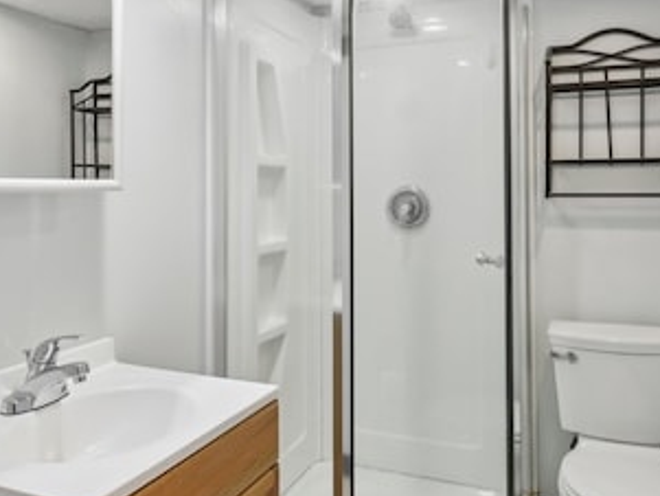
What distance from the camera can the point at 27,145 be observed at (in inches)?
55.1

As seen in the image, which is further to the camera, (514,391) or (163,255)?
(514,391)

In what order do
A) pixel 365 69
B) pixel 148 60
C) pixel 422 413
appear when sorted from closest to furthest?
pixel 148 60
pixel 365 69
pixel 422 413

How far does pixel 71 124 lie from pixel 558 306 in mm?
2033

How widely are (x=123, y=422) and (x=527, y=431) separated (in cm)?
168

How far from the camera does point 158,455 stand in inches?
47.0

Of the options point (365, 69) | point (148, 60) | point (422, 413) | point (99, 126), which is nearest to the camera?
point (99, 126)

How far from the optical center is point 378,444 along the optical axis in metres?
2.57

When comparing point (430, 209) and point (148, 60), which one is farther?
point (430, 209)

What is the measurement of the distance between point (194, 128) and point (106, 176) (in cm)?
57

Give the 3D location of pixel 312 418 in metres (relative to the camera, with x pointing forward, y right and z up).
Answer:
(2.86, -0.08, -0.70)

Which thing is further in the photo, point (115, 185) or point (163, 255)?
point (163, 255)

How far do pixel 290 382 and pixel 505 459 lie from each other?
867 mm

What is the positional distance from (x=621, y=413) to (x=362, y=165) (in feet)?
4.11

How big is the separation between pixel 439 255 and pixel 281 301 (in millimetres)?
666

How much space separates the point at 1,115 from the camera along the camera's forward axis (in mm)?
1323

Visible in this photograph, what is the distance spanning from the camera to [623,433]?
8.08 feet

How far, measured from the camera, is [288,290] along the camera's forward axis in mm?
2794

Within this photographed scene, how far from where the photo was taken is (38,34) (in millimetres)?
1418

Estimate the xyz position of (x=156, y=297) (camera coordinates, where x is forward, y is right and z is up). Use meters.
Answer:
(1.98, -0.52, -0.14)

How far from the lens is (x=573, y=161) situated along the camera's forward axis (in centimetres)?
261

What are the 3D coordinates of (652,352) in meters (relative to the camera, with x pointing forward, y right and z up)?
(2.41, 1.11, -0.35)

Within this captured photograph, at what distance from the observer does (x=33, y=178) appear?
1.41 m
